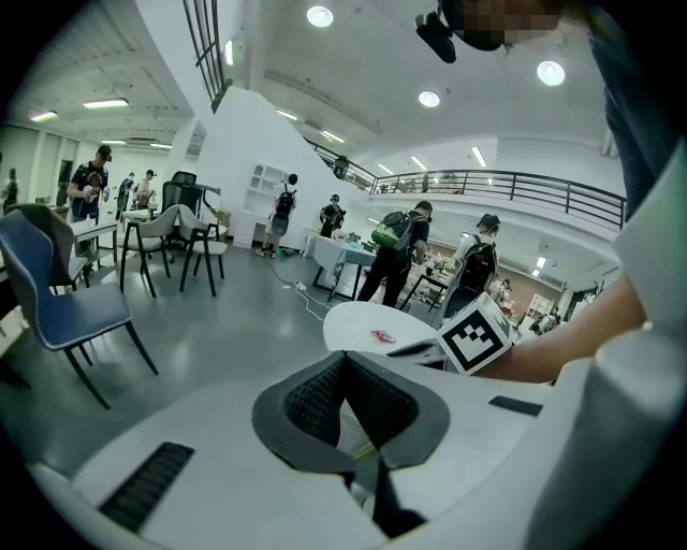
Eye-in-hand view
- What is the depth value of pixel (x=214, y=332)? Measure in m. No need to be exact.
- Maybe 1.00 m.
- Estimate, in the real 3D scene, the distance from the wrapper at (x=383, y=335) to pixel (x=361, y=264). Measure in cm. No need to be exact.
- My estimate is 162 cm.
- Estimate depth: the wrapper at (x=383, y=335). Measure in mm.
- I'd say 469 mm.
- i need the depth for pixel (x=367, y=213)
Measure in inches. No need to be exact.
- 287 in or so.
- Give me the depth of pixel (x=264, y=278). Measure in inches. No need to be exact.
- The depth is 88 in.
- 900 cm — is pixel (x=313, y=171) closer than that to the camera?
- yep
